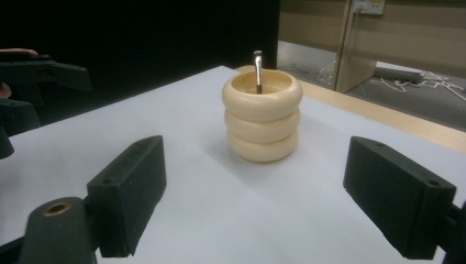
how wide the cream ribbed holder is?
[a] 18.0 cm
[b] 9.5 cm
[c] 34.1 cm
b
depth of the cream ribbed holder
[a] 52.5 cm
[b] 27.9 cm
b
